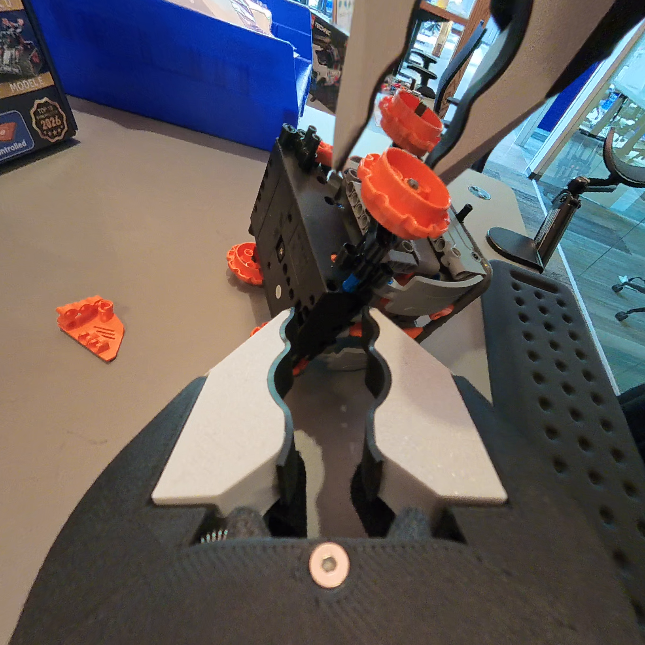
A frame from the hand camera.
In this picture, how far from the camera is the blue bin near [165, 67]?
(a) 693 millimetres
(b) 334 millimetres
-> (b) 334 millimetres
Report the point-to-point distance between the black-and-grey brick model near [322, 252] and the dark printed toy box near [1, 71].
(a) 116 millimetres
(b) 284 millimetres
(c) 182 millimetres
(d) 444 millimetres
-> (b) 284 millimetres
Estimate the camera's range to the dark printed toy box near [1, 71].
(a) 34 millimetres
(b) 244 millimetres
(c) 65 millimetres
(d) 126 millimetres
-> (b) 244 millimetres
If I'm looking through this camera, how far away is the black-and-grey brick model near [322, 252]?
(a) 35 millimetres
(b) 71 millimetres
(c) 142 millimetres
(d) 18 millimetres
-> (c) 142 millimetres
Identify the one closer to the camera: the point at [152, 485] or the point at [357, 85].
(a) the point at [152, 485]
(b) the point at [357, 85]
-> (a) the point at [152, 485]
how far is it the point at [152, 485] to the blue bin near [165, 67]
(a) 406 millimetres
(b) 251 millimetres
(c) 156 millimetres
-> (a) 406 millimetres
